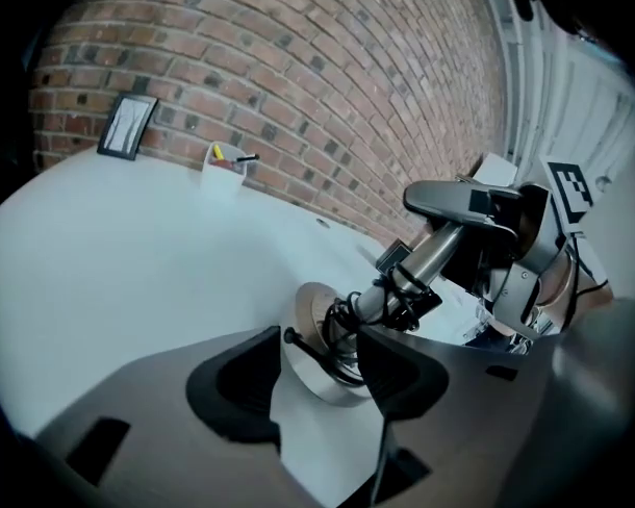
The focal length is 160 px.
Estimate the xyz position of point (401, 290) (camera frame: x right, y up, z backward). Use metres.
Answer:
(0.068, -0.030, -0.118)

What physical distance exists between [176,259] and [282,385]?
0.181m

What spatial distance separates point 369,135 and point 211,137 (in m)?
0.491

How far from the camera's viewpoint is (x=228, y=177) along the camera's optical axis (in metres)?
0.283

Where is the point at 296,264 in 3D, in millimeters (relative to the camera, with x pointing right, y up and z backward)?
(-39, -20, -285)

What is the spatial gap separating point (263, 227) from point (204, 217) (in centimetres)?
11.6

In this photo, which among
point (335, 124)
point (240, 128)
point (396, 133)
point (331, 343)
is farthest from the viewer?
point (396, 133)

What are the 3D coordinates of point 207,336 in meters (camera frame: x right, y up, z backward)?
(-0.103, -0.078, -0.121)

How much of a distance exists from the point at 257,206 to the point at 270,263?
7.58 inches

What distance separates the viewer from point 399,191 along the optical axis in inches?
28.62

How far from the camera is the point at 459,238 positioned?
0.103 m

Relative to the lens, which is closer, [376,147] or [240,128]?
[240,128]

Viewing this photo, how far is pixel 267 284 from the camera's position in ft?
0.698

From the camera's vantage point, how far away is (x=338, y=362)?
0.426 feet

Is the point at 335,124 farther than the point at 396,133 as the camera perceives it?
No

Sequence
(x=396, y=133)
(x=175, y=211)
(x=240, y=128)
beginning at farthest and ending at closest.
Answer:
1. (x=396, y=133)
2. (x=240, y=128)
3. (x=175, y=211)

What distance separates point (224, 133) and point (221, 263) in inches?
13.81

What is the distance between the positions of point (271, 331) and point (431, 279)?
5.12 inches

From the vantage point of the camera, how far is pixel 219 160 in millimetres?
280

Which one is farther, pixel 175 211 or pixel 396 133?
pixel 396 133

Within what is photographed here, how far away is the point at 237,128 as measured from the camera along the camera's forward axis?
0.309 metres

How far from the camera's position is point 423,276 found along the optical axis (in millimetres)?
114

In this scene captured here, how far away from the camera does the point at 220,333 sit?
0.131 m
